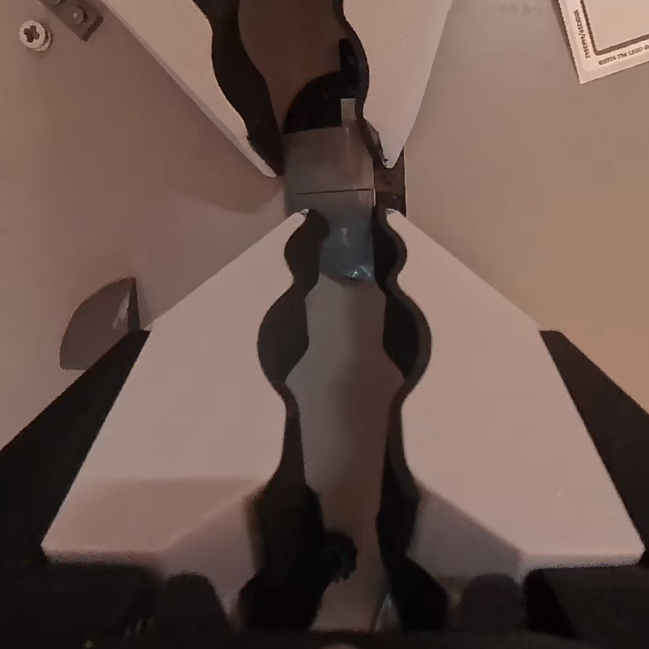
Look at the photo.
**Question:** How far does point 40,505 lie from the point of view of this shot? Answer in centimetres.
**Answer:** 7.1 centimetres

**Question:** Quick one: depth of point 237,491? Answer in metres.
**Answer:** 0.072 metres

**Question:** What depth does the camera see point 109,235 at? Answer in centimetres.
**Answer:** 17.0 centimetres

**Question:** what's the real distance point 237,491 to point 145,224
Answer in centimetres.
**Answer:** 11.5 centimetres

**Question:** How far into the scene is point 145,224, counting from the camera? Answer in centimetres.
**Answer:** 16.8 centimetres

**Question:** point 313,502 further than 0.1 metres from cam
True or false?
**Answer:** true

